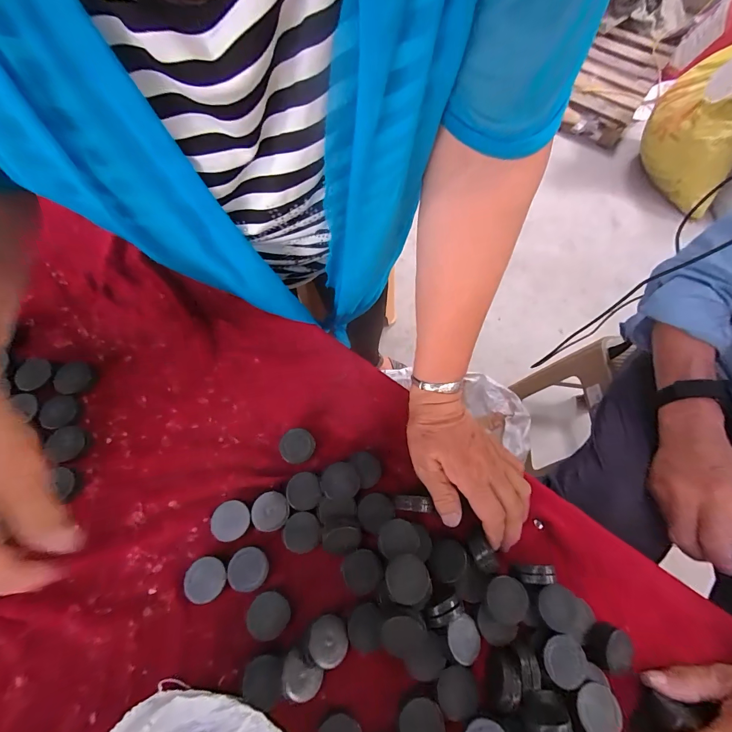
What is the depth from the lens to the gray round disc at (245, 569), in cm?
28.6
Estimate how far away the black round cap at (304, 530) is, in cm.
29.8
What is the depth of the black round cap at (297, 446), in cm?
33.6
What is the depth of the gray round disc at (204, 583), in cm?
28.7
